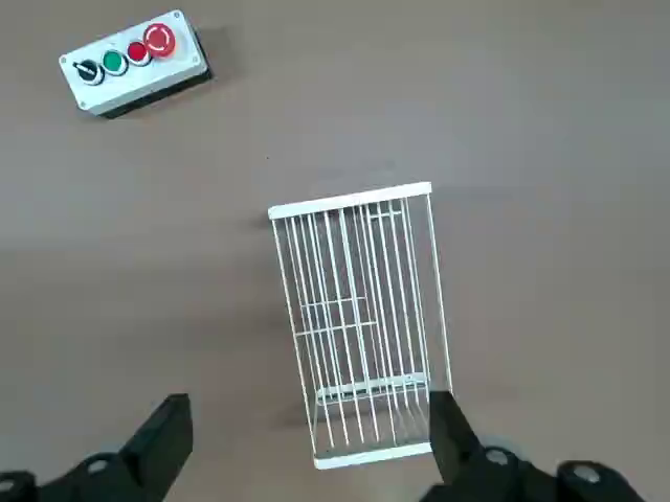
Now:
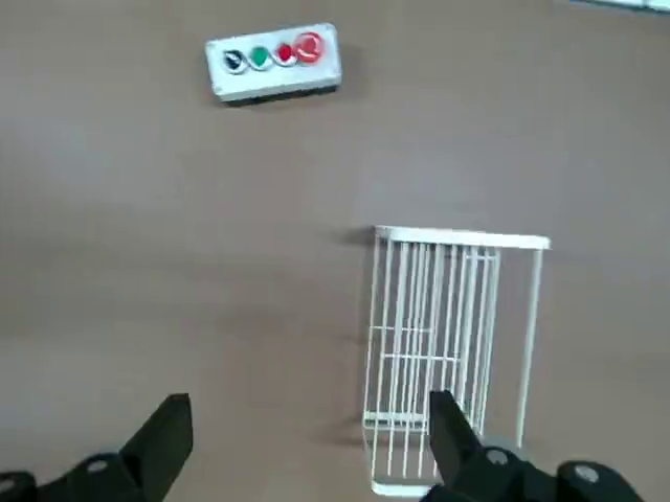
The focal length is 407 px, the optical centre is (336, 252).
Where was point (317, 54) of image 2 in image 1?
[170, 46]
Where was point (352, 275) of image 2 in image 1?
[265, 261]
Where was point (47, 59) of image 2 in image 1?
out of view
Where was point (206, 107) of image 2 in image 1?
[85, 124]
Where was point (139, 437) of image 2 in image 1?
on the gripper
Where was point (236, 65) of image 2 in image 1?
[92, 75]
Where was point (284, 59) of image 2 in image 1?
[139, 58]
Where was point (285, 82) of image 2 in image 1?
[147, 81]
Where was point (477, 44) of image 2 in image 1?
out of view
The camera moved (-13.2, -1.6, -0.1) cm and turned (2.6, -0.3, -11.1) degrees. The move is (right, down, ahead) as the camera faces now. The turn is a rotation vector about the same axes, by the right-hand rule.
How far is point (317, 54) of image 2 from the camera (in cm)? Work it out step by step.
Same point in image 1: (170, 46)
Lens distortion: small
With the camera's turn undone = (170, 46) rotated by (-2.6, 0.3, 11.1) degrees = (216, 42)
Parallax in x = 216 - 317 = -101 px
Pixels from centre = 216 - 336 = -120 px
Depth = (focal length * move right - pixels from centre * move ahead) / parallax = (407 * (-13.2) - (-120) * (-0.1)) / (-101) = (-5372.4 - 12) / (-101) = -5384.4 / (-101) = 53.3 cm
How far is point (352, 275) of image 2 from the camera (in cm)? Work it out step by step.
Same point in image 1: (265, 261)
Lens distortion: small
With the camera's turn undone = (265, 261) rotated by (-2.6, 0.3, 11.1) degrees = (265, 266)
Parallax in x = 265 - 352 = -87 px
Pixels from centre = 265 - 336 = -71 px
Depth = (focal length * move right - pixels from centre * move ahead) / parallax = (407 * (-13.2) - (-71) * (-0.1)) / (-87) = (-5372.4 - 7.1) / (-87) = -5379.5 / (-87) = 61.8 cm
